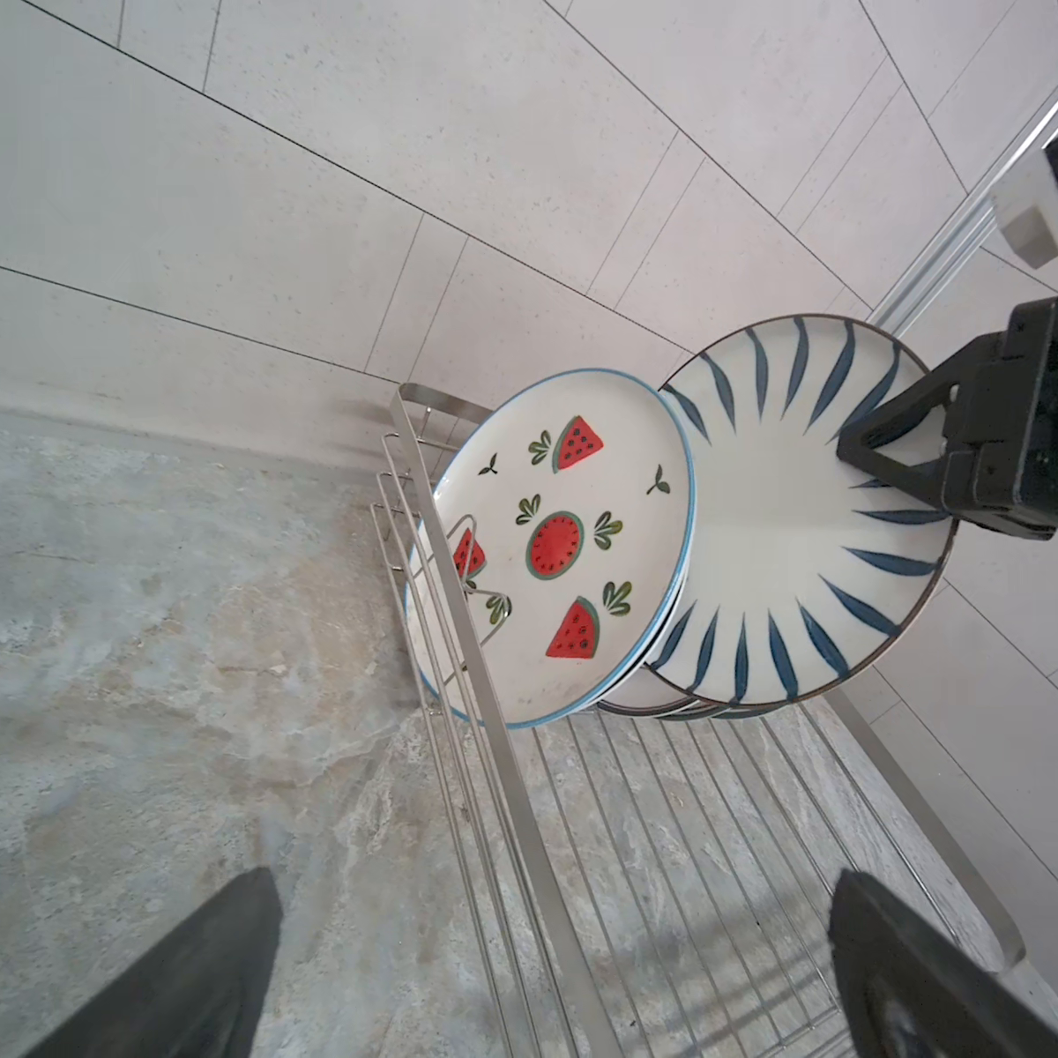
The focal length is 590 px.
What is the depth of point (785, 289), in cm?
62.7
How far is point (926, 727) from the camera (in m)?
0.68
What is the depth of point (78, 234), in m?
0.33
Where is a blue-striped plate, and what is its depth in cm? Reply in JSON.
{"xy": [769, 549], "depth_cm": 31.8}
